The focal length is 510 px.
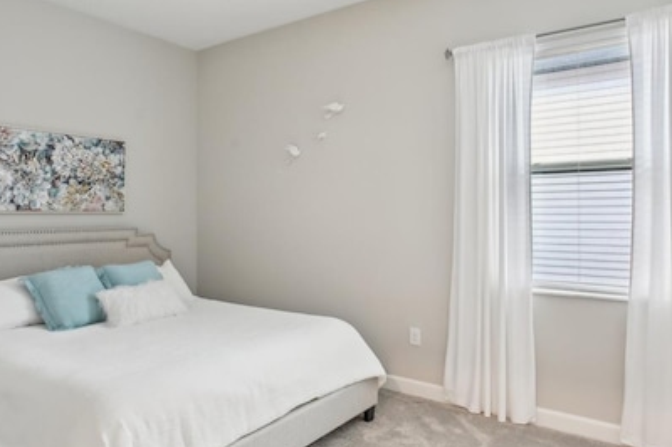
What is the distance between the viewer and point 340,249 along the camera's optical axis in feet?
12.5

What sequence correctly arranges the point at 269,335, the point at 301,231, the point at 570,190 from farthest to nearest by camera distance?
the point at 301,231 > the point at 570,190 > the point at 269,335

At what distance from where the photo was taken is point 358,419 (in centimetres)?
307

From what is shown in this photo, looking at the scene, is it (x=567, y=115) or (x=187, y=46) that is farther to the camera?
(x=187, y=46)

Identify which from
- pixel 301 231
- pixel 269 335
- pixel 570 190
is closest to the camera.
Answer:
pixel 269 335

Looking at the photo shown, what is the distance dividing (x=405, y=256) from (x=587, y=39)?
1.59 meters

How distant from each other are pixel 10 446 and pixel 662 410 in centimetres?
299

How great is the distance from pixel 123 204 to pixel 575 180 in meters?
3.09

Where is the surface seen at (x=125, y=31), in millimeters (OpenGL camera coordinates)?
(-1685, 1534, -3910)

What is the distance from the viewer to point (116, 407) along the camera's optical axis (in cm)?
166

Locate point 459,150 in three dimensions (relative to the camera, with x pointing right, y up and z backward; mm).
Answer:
(728, 443, -3299)

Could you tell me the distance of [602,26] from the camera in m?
2.97

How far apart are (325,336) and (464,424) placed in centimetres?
99

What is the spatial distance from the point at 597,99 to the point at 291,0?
79.3 inches

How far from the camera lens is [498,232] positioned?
10.4ft

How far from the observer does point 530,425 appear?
309cm

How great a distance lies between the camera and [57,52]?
3.42 meters

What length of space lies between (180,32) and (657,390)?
3.95 m

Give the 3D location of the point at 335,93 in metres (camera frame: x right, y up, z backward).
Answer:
(-0.03, 0.95, -3.82)

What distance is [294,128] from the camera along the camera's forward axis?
13.2ft

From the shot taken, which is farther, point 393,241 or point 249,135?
point 249,135

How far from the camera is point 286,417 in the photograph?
238cm

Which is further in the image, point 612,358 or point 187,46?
point 187,46
